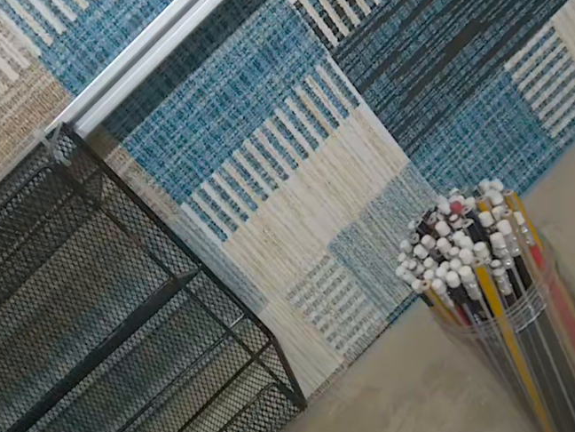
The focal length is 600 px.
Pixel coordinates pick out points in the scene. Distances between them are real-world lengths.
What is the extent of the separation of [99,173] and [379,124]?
296 millimetres

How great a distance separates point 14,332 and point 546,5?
651mm

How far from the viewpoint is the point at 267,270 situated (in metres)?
0.654

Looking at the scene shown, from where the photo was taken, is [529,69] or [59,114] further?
[529,69]

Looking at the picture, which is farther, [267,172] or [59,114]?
[267,172]

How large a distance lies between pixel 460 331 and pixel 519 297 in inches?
1.60

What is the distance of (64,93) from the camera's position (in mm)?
555

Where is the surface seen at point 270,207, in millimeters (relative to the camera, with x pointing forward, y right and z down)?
(639, -21, -10)

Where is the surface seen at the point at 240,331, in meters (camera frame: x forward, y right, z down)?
(0.629, -0.052, 0.112)

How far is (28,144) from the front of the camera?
0.559 m

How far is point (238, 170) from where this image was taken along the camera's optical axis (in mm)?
622

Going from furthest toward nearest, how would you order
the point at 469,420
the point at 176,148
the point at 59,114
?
the point at 176,148 > the point at 59,114 > the point at 469,420

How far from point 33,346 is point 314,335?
29.9 cm

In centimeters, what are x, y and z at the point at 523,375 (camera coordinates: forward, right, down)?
(37.0, 14.2, 9.0)

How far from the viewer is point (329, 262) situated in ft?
2.188

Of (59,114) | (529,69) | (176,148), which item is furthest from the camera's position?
(529,69)

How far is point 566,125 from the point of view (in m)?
0.692

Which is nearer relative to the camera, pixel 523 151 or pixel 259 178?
pixel 259 178

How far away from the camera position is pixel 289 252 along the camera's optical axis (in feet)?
2.149

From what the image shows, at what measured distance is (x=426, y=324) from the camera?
620 mm

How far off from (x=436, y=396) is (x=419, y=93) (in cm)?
29.4

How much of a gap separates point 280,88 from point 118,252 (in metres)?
0.229

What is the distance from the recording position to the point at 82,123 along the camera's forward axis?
52.7 centimetres
